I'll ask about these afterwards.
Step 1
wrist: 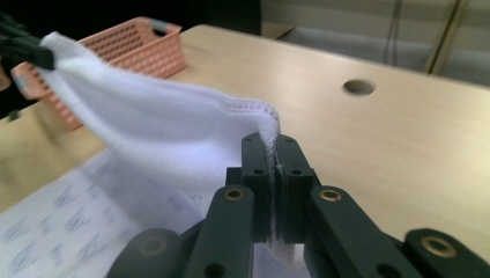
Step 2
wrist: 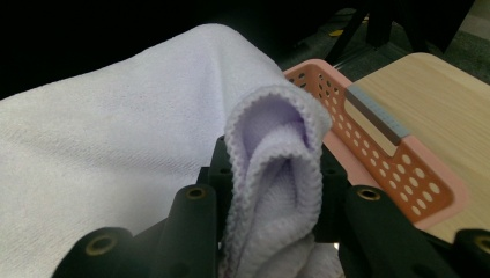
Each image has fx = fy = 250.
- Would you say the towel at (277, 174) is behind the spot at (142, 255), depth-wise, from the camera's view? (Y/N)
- Y
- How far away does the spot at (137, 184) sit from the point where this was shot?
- 12.7 centimetres
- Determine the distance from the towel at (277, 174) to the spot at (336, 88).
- 23.2 centimetres
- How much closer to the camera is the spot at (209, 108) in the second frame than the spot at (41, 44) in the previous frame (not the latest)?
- 12.6 centimetres
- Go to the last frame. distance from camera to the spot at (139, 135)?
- 13.3 centimetres
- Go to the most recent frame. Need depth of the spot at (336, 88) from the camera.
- 28.6 centimetres
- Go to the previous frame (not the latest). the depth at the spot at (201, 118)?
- 12.8 centimetres
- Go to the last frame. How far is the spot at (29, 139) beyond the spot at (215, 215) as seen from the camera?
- 5.5 centimetres
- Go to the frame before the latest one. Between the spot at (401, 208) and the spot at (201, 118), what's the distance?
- 23.5 centimetres
